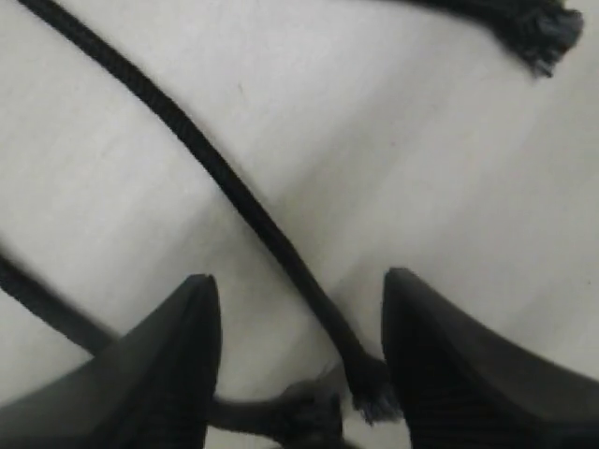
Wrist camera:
I need to know which of the spot at pixel column 378, row 180 and the spot at pixel column 188, row 287 is farther from the camera. Answer in a sentence.
The spot at pixel column 378, row 180 is farther.

How far is the spot at pixel column 19, row 125 from me, looking through this camera? (in inches) Tell me briefly.
Looks like 5.3 inches.

distance from camera to the spot at pixel column 103, row 152? (in inches) Tell me briefly.
Maybe 5.4 inches.

Distance, the spot at pixel column 458, row 261 to the spot at pixel column 19, row 125? (in inches) Answer in a sentence.
I get 5.4 inches.

Length of the straight line joining the spot at pixel column 103, row 152 and the spot at pixel column 378, row 180? (in inches) Answer in a sentence.
I'd say 3.2 inches.

